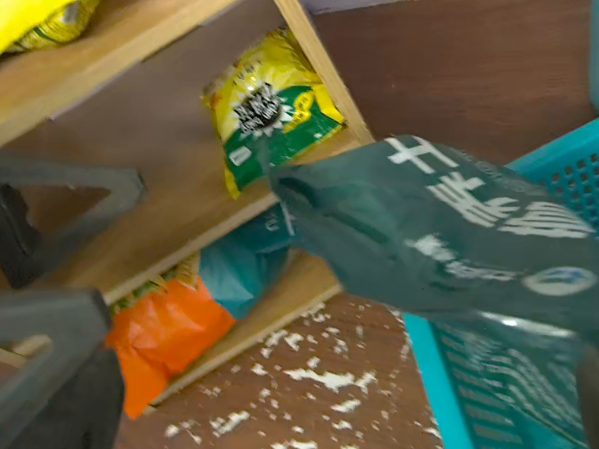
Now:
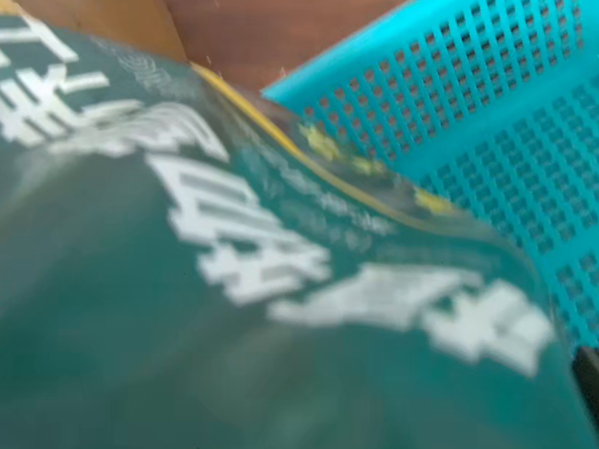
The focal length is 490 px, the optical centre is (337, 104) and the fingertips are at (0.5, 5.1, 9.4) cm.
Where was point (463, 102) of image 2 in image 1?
out of view
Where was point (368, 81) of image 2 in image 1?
[579, 169]
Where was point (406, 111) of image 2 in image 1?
out of view
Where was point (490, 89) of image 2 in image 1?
out of view
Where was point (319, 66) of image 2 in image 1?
[539, 154]
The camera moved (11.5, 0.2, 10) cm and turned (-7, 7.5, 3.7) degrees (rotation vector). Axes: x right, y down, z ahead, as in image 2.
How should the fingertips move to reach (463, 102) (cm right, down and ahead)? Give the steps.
In image 1: out of view, so can't triangulate
Estimated depth ≈ 33.2 cm
Right of the camera = (x − centre x) × depth ÷ focal length = (463 − 337) × 33.2 ÷ 490 = 8.5 cm
Down from the camera = (y − centre y) × depth ÷ focal length = (102 − 104) × 33.2 ÷ 490 = -0.1 cm
Offset = (right, down, depth) − fingertips = (8.5, -0.1, 33.2) − (0.5, 5.1, 9.4) = (8.0, -5.2, 23.8) cm
Between the fingers? no
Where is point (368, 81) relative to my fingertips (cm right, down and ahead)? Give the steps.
In image 1: (579, 169)
Lens distortion: small
With the camera's turn undone = (579, 169) rotated by (7, -7.5, -3.7) degrees = (504, 94)
Parallax in x = 504 − 368 = 136 px
Pixels from centre = 504 − 337 = 167 px
Depth = (focal length × move right − pixels from centre × move ahead) ÷ parallax = (490 × 11.5 − 167 × 10) ÷ 136 = (5635 − 1670) ÷ 136 = 3965 ÷ 136 = 29.2 cm
Right of the camera = (x − centre x) × depth ÷ focal length = (368 − 337) × 29.2 ÷ 490 = 1.8 cm
Down from the camera = (y − centre y) × depth ÷ focal length = (81 − 104) × 29.2 ÷ 490 = -1.4 cm
Offset = (right, down, depth) − fingertips = (1.8, -1.4, 29.2) − (0.5, 5.1, 9.4) = (1.3, -6.5, 19.8) cm
Between the fingers? no
